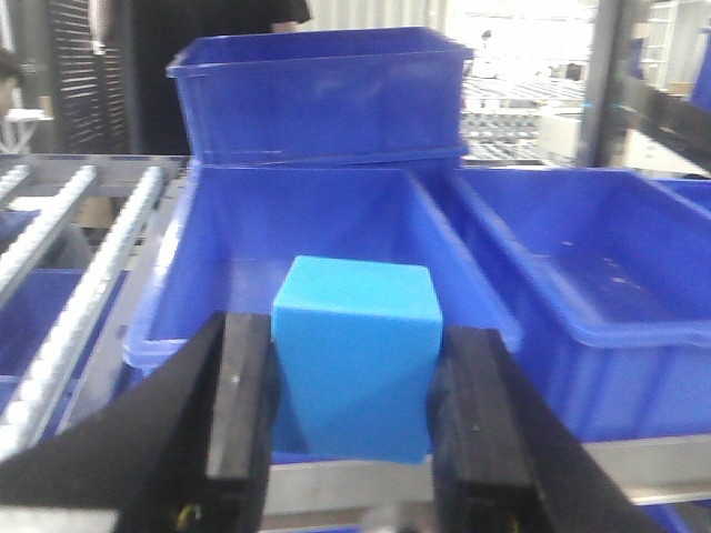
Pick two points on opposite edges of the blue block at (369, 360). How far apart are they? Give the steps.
Physical size: about 3.3 cm
Edge pixels: (277, 353), (434, 366)
Size in pixels = sqrt((434 - 277)^2 + (366 - 353)^2) = 158 px
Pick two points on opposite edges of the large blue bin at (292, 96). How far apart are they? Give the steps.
Physical size: about 43.5 cm
Edge pixels: (182, 102), (460, 88)
Size in pixels = sqrt((460 - 182)^2 + (102 - 88)^2) = 278 px
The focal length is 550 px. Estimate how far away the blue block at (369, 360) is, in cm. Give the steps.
Distance = focal length * physical size / size in pixels = 550 * 3.3 / 158 = 11.5 cm
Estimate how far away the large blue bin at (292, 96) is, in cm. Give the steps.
Distance = focal length * physical size / size in pixels = 550 * 43.5 / 278 = 86.1 cm
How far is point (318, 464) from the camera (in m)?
0.547
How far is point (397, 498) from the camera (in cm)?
57.3
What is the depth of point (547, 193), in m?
0.962
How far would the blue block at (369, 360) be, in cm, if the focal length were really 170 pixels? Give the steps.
Distance = focal length * physical size / size in pixels = 170 * 3.3 / 158 = 3.6 cm
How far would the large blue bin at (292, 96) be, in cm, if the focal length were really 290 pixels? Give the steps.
Distance = focal length * physical size / size in pixels = 290 * 43.5 / 278 = 45.4 cm
